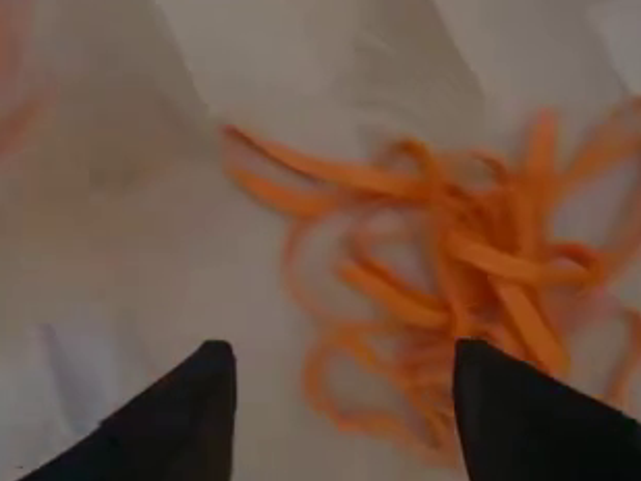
If you measured straight from the spot at (424, 208) to the spot at (586, 200) with a ruler, what would you get? Round it.
Answer: Roughly 0.05 meters
The spot at (395, 177) from the spot at (586, 285), distance? Round it.
Answer: Roughly 0.07 meters
What's the camera's distance to the spot at (395, 177)? Round it.
Answer: Roughly 0.21 meters
